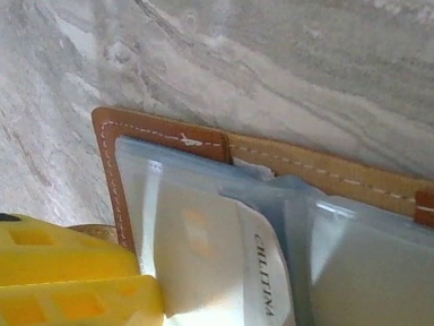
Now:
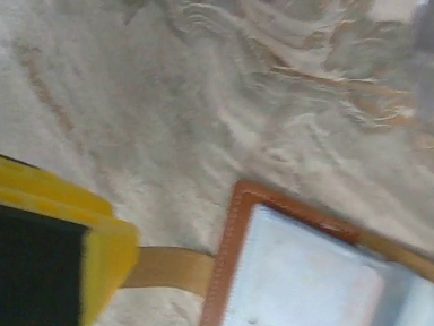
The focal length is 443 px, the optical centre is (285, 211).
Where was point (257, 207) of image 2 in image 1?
[118, 142]
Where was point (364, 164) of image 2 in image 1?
[200, 10]
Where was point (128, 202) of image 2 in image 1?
[52, 181]
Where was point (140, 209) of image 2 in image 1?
[61, 187]
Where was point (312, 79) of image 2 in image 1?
out of view
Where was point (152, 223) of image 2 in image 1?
[73, 201]
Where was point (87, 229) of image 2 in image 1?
moved
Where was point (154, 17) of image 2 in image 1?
out of view
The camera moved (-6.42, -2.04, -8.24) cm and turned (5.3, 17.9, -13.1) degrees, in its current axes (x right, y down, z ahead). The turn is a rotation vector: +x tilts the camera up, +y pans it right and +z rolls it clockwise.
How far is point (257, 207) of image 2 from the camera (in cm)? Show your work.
Match in image 1: (118, 142)
Lens distortion: small
Corrected for the turn = (118, 142) rotated by (-5.3, -17.9, 13.1) degrees = (-42, 115)
Disparity in x = -42 - 257 = -299 px
Pixels from centre = -42 - 285 = -327 px
Depth = (focal length * move right - pixels from centre * move ahead) / disparity = (443 * (-6.42) - (-327) * (-8.24)) / (-299) = (-2844.06 - 2694.48) / (-299) = -5538.54 / (-299) = 18.5 cm
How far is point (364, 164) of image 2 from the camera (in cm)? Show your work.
Match in image 1: (200, 10)
Lens distortion: small
Corrected for the turn = (200, 10) rotated by (-5.3, -17.9, 13.1) degrees = (99, 10)
Disparity in x = 99 - 364 = -265 px
Pixels from centre = 99 - 285 = -186 px
Depth = (focal length * move right - pixels from centre * move ahead) / disparity = (443 * (-6.42) - (-186) * (-8.24)) / (-265) = (-2844.06 - 1532.64) / (-265) = -4376.7 / (-265) = 16.5 cm
